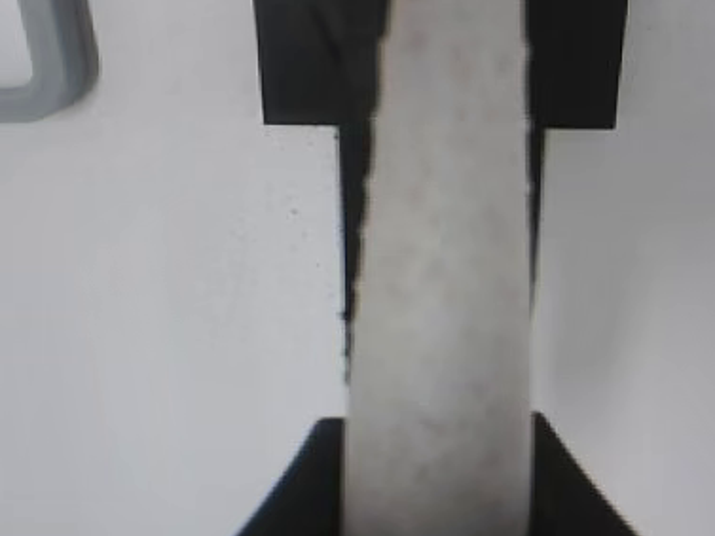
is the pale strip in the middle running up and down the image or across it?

It runs up and down the image.

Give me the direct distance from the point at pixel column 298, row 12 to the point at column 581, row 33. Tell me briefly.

Roughly 60 millimeters.

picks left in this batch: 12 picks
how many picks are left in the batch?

There are 12 picks left.

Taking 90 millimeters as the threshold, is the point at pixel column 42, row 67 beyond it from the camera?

Yes.

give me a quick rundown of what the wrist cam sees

A long pale grey strip-like object runs down the middle of the view, looking blurry. Black shapes sit behind it at the top and on both sides of it at the bottom. The background is a plain whitish surface, with part of a grey rounded-corner object at the top left.

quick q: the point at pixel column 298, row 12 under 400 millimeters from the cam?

Yes.

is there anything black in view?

Yes, there are black parts.

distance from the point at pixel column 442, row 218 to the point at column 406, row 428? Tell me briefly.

Around 24 millimeters, point to point.

